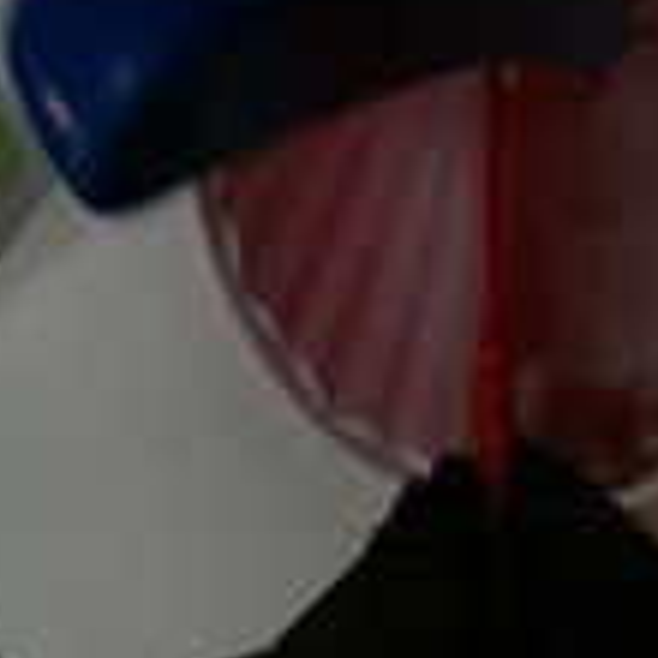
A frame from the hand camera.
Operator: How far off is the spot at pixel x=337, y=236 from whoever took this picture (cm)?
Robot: 21.1 centimeters
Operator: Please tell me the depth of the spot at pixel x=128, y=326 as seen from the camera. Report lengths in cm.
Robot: 34.6 centimeters
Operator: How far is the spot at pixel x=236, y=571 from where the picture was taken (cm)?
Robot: 39.4 centimeters
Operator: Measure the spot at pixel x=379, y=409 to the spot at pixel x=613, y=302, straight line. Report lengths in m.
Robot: 0.054 meters
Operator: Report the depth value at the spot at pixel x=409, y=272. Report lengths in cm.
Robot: 21.7 centimeters
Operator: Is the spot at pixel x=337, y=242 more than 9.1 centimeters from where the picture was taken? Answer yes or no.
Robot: yes
